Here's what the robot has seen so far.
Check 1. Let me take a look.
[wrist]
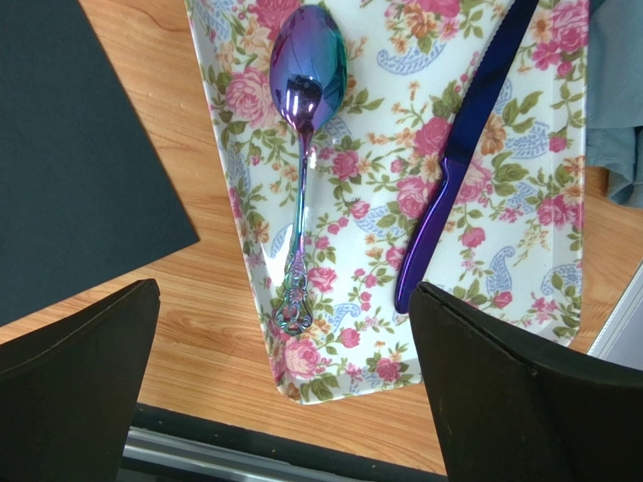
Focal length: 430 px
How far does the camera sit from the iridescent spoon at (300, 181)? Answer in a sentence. The depth is 25.5 cm.
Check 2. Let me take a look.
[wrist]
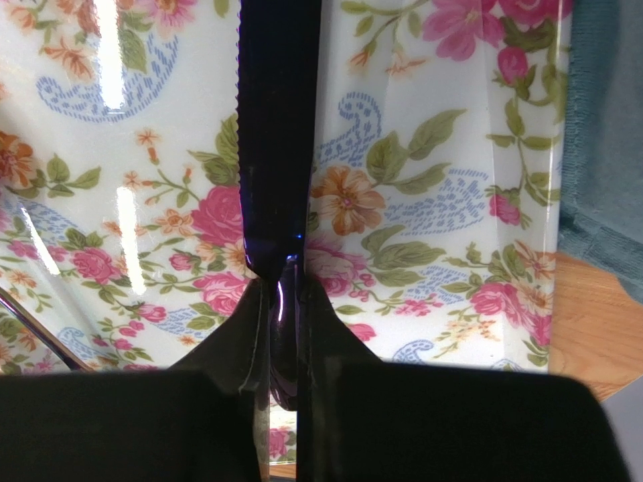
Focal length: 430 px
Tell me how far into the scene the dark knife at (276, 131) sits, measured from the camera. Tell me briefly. Around 10.8 cm.
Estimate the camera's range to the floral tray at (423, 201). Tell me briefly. Estimated at 12.6 cm.
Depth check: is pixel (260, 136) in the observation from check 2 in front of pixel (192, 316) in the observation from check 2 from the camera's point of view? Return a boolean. True
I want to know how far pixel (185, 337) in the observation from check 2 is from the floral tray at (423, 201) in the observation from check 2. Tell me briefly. ~11.2 cm
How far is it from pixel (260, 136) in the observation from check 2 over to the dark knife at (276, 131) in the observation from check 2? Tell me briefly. 0.5 cm or so.
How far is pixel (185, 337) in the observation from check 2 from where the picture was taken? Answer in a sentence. I'd estimate 17.6 cm.
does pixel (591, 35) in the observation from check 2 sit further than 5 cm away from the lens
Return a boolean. True
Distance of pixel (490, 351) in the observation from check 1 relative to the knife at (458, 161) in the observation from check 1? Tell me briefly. About 19.8 cm, straight-line.
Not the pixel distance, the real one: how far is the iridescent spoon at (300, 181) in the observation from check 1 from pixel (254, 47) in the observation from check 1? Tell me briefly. Best guess: 8.0 cm.
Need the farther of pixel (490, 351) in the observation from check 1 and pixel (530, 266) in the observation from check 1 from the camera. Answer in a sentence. My answer is pixel (530, 266) in the observation from check 1.
